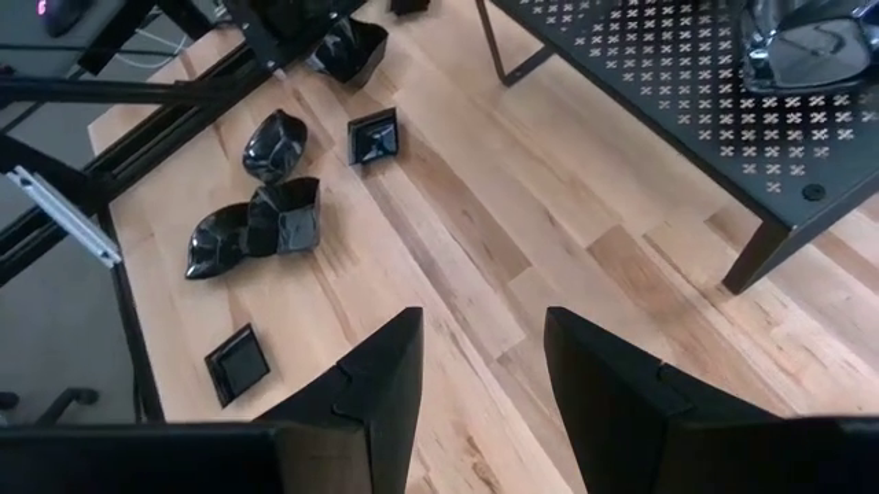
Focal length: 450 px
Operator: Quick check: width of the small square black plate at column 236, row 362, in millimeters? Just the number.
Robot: 58
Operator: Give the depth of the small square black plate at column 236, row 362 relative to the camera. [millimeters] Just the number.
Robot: 458
